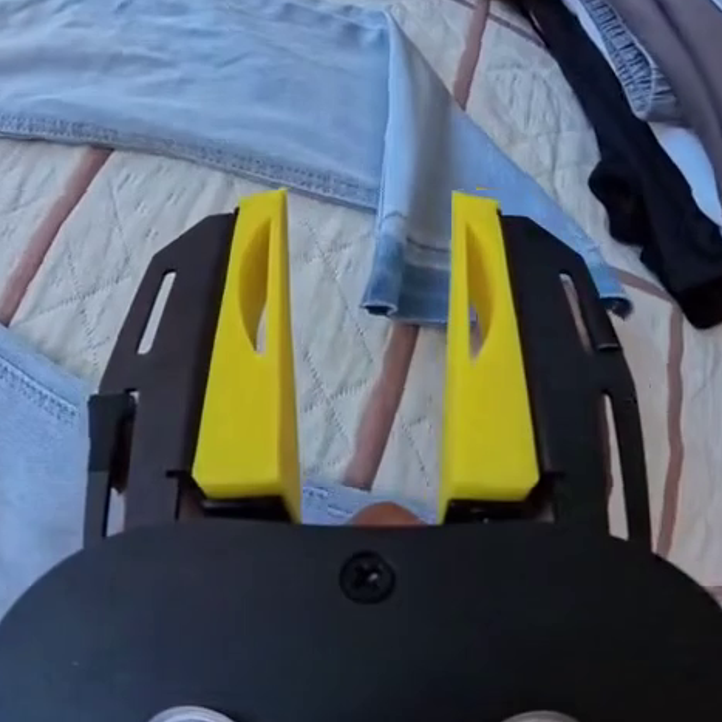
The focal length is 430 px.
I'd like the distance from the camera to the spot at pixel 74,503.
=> 149 mm.
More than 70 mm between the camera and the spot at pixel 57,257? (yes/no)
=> Yes.
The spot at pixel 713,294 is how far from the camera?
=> 207 mm.
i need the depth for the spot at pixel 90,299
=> 164 mm.
